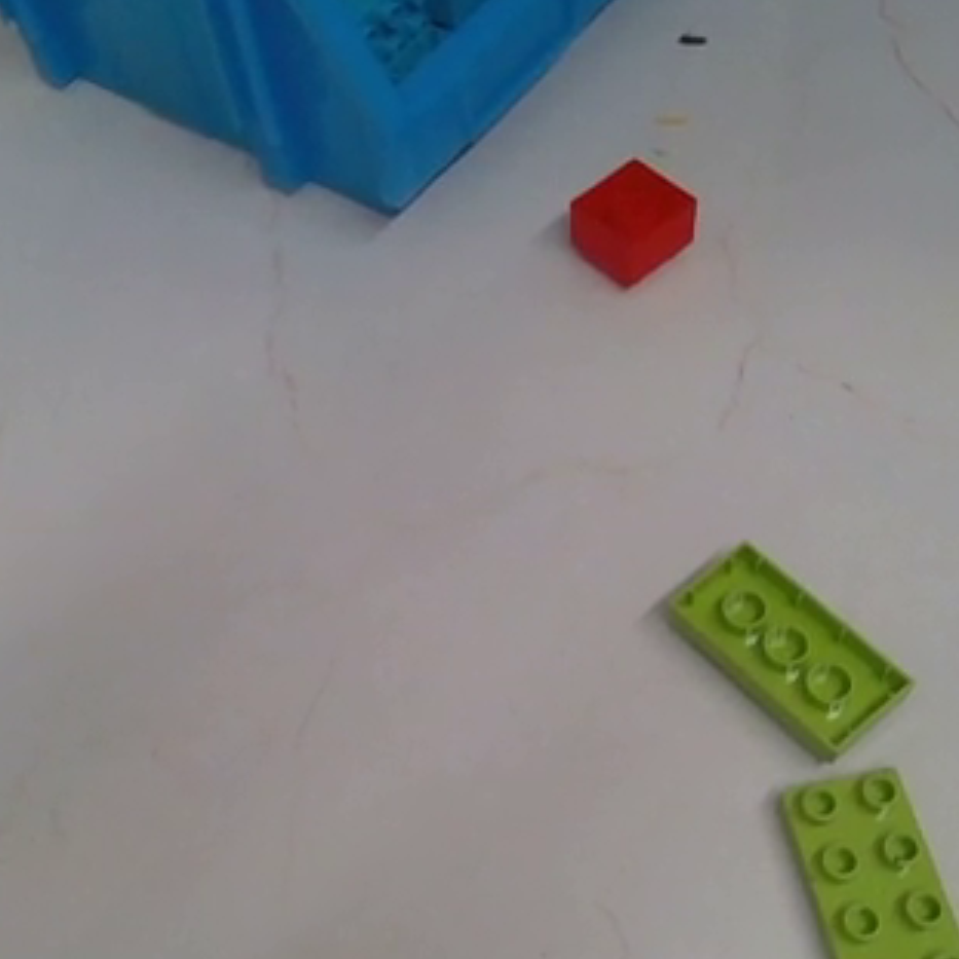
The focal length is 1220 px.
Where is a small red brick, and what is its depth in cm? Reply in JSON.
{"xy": [633, 223], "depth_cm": 41.5}
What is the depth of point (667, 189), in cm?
41.9
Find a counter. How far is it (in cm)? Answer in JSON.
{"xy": [26, 664], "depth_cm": 38.9}
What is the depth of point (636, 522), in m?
0.383
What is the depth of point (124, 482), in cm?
41.9
